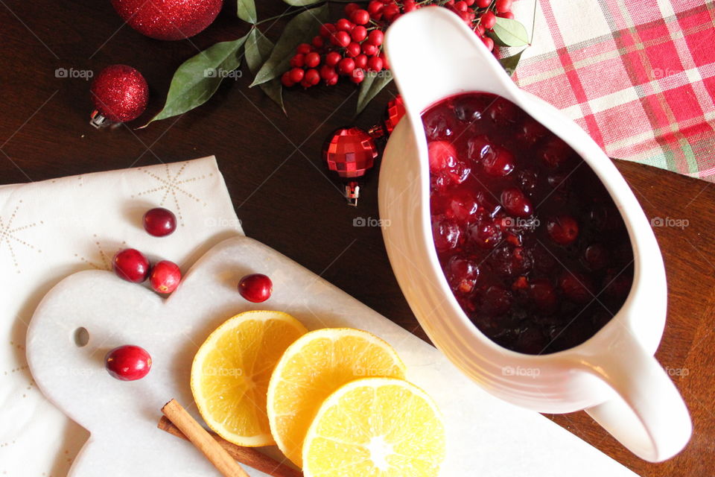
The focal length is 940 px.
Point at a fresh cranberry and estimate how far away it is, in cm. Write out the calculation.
Pixel: (127, 362)
Opposite edges: (104, 362), (150, 363)
Apparent size = √((150 − 104)² + (363 − 362)²) = 46 px
Physical size ≈ 2.3 cm
Distance from the camera = focal length × physical size ÷ apparent size = 940 × 2.3 ÷ 46 = 47.0 cm
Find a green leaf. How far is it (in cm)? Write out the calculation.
Pixel: (200, 77)
Opposite edges: (144, 126), (247, 35)
Apparent size = √((247 − 144)² + (126 − 35)²) = 137 px
Physical size ≈ 6.8 cm
Distance from the camera = focal length × physical size ÷ apparent size = 940 × 6.8 ÷ 137 = 46.7 cm
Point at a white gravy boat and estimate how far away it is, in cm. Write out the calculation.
Pixel: (424, 283)
Opposite edges: (386, 37), (647, 458)
Apparent size = √((647 − 386)² + (458 − 37)²) = 495 px
Physical size ≈ 19.2 cm
Distance from the camera = focal length × physical size ÷ apparent size = 940 × 19.2 ÷ 495 = 36.5 cm
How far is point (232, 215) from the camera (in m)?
0.475
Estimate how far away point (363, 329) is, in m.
0.469
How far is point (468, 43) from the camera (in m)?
0.370
